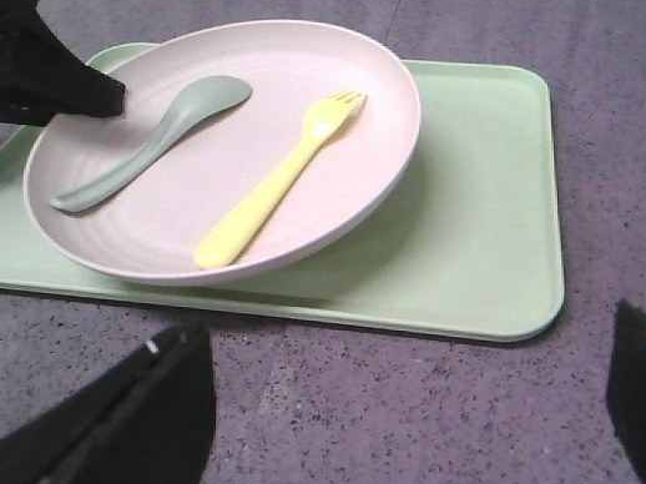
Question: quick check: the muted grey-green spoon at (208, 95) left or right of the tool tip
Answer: left

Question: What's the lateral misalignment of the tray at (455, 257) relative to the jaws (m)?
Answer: right: 0.031 m

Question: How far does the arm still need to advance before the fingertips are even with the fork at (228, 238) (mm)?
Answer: ~225 mm

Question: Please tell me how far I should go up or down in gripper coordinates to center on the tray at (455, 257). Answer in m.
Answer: down: 0.089 m

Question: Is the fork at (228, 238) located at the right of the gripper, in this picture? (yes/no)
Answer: no

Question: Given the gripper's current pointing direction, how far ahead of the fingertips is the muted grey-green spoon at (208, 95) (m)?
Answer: ~0.340 m

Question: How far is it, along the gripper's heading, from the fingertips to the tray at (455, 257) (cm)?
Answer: ~22.6 cm

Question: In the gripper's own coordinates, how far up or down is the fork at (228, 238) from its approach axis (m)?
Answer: down: 0.076 m

